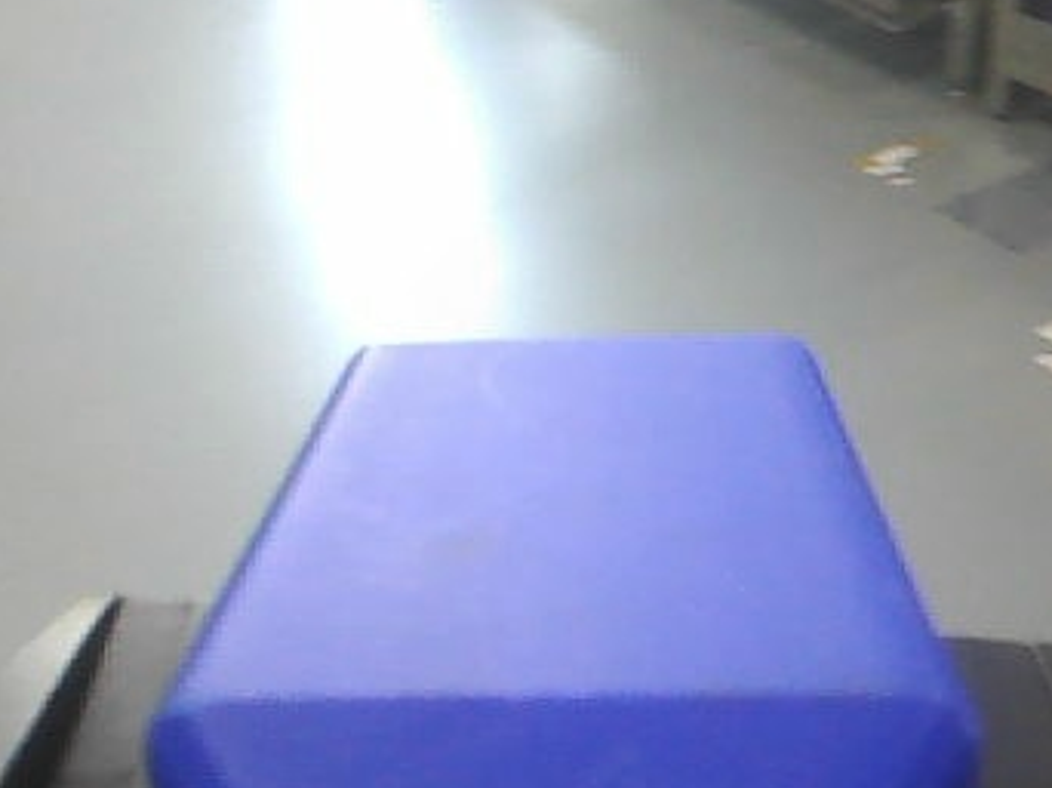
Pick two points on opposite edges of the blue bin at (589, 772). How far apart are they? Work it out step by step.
Physical span ≈ 4.2 cm
Edges: (152, 772), (973, 772)
Span in the image = 973 - 152 = 821 px
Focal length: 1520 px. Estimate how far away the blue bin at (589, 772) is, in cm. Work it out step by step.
Distance = focal length × physical span / span in the image = 1520 × 4.2 / 821 = 7.8 cm
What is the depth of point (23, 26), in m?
2.978
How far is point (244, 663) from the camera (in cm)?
8.4
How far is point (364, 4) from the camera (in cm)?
297.5
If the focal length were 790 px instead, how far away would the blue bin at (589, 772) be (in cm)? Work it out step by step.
Distance = focal length × physical span / span in the image = 790 × 4.2 / 821 = 4.0 cm
